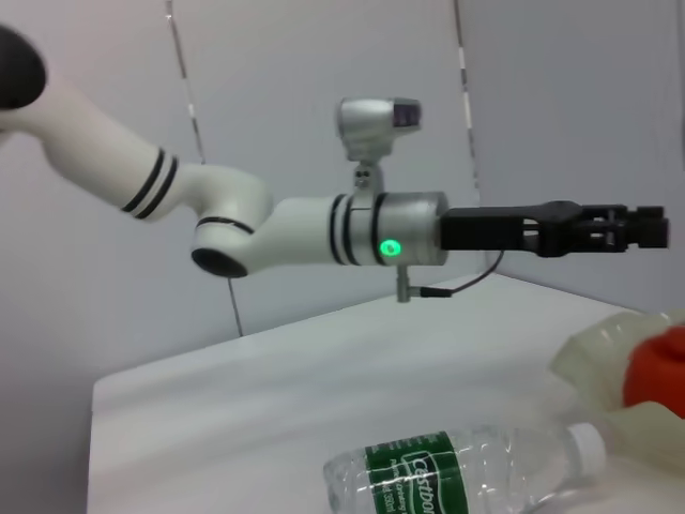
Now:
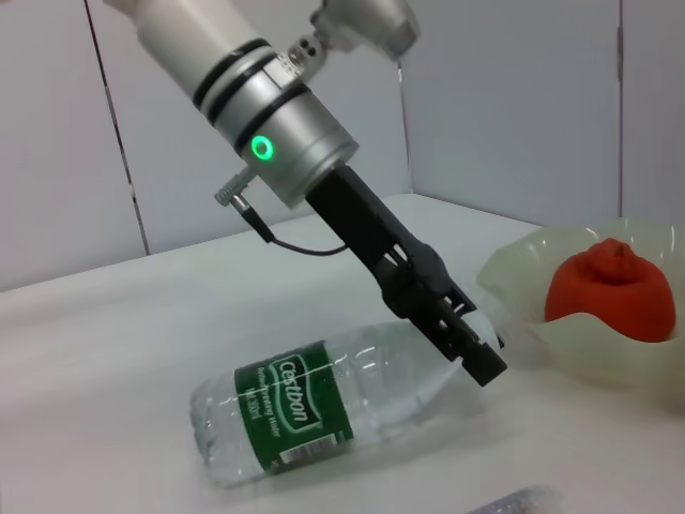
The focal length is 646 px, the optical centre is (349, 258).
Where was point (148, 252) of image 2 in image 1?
[241, 333]
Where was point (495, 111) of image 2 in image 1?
[565, 197]
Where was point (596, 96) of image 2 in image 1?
[664, 185]
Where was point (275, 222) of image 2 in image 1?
[357, 303]
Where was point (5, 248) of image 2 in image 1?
[118, 333]
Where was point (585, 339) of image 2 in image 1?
[657, 428]
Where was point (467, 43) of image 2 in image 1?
[535, 135]
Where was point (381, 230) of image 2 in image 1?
moved
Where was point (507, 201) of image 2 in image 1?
[583, 282]
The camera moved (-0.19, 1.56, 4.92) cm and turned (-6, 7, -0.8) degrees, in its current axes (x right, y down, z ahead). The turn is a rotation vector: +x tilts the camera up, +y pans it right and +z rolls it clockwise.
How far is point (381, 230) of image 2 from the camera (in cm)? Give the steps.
Match in image 1: it moved, so can't triangulate
Depth by eye ≈ 35.1 cm
